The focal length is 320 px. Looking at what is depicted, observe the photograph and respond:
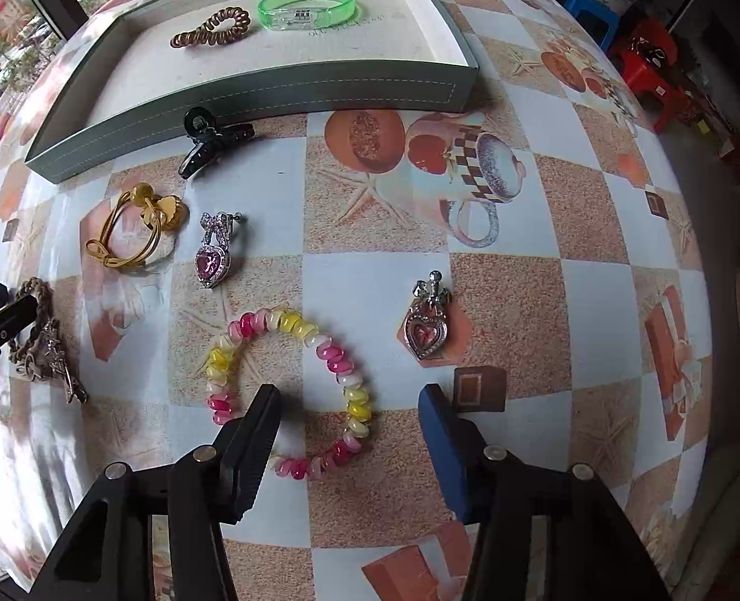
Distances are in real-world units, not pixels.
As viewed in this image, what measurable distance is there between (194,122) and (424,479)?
0.202m

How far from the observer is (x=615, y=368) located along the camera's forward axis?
0.133 metres

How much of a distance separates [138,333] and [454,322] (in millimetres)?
146

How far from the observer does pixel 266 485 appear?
11.3 cm

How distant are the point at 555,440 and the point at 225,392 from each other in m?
0.154

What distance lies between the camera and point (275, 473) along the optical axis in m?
0.114

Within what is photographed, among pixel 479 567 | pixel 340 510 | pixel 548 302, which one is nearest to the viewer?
pixel 479 567

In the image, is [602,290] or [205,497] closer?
[205,497]

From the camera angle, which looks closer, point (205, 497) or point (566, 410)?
point (205, 497)

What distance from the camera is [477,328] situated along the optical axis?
13.2cm

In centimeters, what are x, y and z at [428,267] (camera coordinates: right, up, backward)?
(2.6, 1.5, -13.6)

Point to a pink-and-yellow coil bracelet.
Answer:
(295,389)

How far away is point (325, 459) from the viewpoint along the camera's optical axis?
114 mm

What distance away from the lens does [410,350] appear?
5.04 inches

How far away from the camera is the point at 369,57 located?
0.518 feet

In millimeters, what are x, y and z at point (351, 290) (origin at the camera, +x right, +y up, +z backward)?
(-8, 4, -132)

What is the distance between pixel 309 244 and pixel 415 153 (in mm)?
72

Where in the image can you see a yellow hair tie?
(136, 235)

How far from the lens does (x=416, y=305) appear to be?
12.8cm
